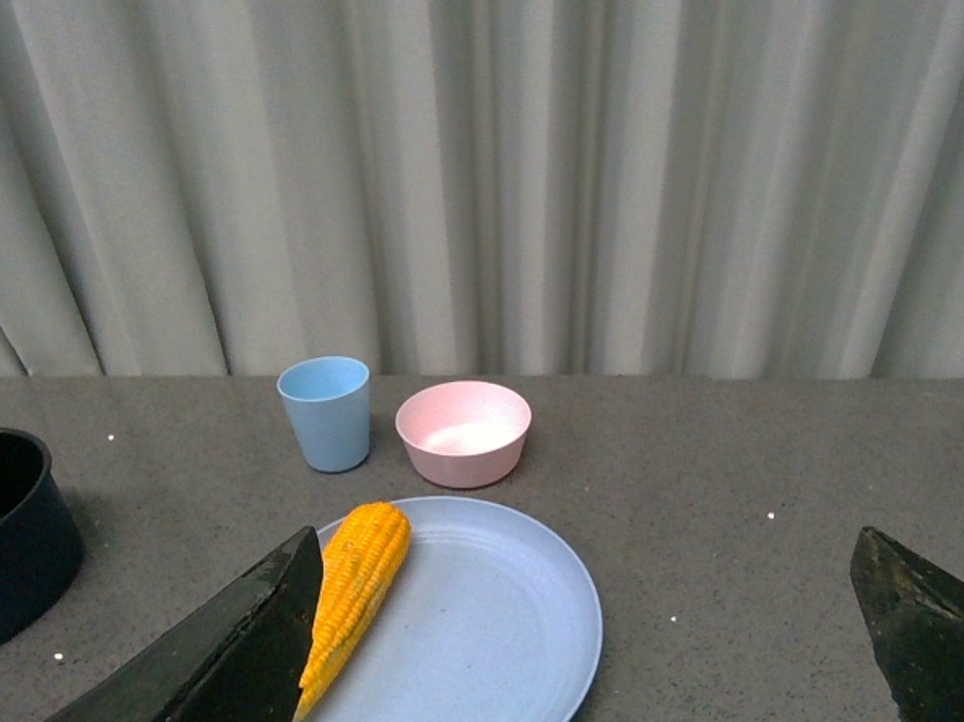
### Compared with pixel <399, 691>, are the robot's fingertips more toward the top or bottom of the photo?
top

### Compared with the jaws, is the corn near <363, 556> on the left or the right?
left

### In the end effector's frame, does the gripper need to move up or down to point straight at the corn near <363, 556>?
down

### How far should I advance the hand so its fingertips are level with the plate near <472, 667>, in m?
0.183 meters

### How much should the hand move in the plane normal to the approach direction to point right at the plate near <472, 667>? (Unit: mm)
38 millimeters to the left and 270 millimeters down

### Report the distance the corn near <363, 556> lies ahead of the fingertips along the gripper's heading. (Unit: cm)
23.4 centimeters

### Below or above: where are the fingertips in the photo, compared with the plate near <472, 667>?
above

